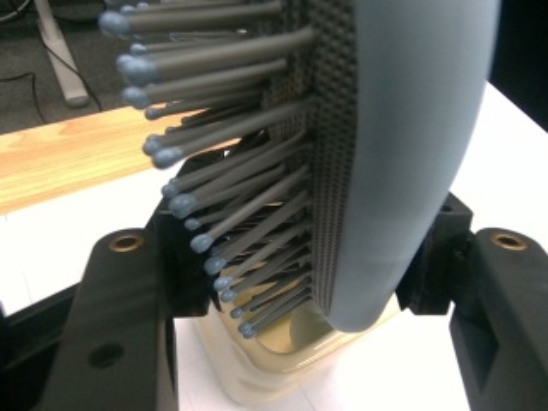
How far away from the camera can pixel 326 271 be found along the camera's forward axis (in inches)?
3.30

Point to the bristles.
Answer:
(209, 201)

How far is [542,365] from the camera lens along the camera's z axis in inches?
1.98

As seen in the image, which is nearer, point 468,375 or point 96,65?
point 468,375

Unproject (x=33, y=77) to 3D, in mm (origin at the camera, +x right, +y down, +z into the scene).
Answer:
(-822, -436, 1273)

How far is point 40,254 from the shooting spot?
9.76 inches

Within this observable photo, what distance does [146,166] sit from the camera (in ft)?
1.06

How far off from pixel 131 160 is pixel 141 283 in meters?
0.28

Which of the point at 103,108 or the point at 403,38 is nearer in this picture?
the point at 403,38

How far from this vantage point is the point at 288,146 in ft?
0.21

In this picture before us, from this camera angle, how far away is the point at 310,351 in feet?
0.41

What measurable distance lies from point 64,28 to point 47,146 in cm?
145.0

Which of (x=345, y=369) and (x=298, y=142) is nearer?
(x=298, y=142)

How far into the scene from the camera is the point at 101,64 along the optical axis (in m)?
1.37

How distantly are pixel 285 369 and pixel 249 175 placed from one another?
0.262ft

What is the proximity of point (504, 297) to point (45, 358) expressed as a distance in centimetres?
8.2

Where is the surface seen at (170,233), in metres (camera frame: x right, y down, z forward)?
(-0.023, 0.006, 0.084)

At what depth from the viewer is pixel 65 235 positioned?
10.19 inches
